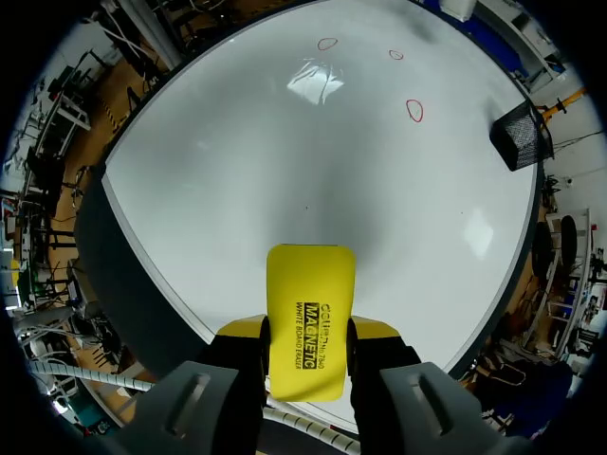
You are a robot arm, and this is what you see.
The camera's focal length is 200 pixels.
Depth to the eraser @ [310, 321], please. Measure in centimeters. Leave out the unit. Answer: 9.8
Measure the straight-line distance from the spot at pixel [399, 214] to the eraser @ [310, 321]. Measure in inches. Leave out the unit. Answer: 5.3
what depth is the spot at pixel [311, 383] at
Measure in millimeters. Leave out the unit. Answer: 94
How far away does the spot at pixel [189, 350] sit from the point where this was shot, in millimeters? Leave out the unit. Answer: 169
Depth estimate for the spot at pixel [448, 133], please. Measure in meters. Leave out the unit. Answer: 0.184
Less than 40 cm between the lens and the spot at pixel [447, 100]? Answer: Yes.
